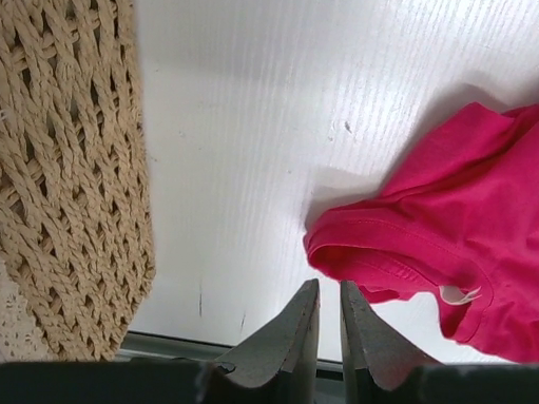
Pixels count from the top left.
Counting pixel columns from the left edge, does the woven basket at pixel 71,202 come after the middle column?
no

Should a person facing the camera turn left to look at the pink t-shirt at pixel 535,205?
yes

